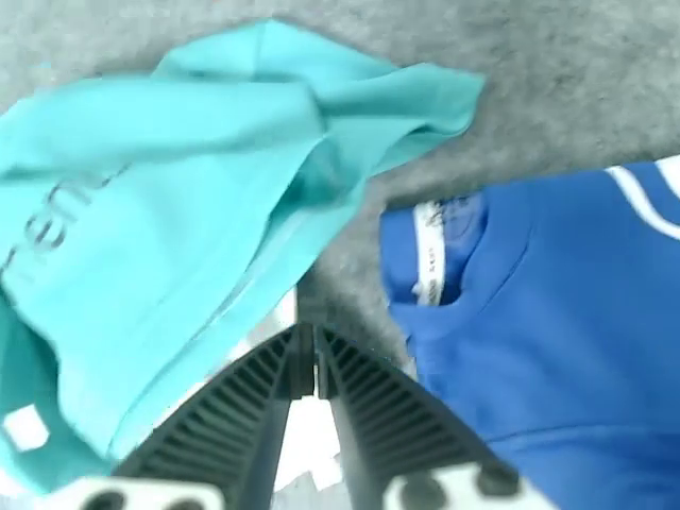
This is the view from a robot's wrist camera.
Given 400 millimetres, is the crumpled teal shirt at (159, 214) nearer the camera than that?
yep
Please tell me whether the spot at pixel (435, 441) or the spot at pixel (541, 418) is farther from the camera.
the spot at pixel (541, 418)
From where this photo was taken, how far away is the spot at pixel (359, 332) in mm?
about 236 millimetres
Please tell me the depth of the spot at pixel (322, 153) as seen from the camera. In mm, please.
about 167 millimetres
Tell me how far into the scene the spot at pixel (529, 418) sits, measured from the camera. In mm, please.
about 218 millimetres
camera to the spot at pixel (619, 272) distance pls
In mm, please.
about 199 millimetres
